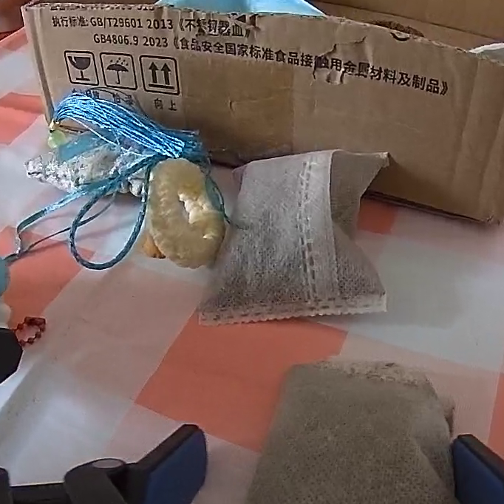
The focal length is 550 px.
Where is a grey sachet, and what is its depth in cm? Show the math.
Location: (356, 472)
Edges: (254, 471), (453, 481)
Span in the image = √((453 − 254)² + (481 − 471)²) = 199 px
Actual span ≈ 5.4 cm
Depth = focal length × actual span ÷ span in the image = 550 × 5.4 ÷ 199 = 14.9 cm
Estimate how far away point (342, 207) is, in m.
0.212
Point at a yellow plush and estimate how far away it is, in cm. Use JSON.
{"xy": [186, 210], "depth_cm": 19.7}
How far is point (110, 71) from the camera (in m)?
0.230
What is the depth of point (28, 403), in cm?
16.2
